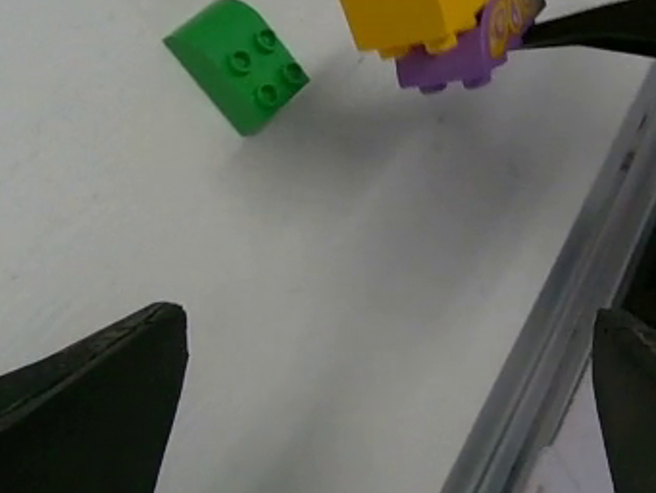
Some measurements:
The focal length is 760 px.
If the image were flipped top-to-bottom, would the purple brick at <485, 47> lie to the left or right of the green brick at <227, 47>?
right
Does nudging the purple brick at <485, 47> toward the left edge of the picture mean closing in on the green brick at <227, 47> sideways?
yes
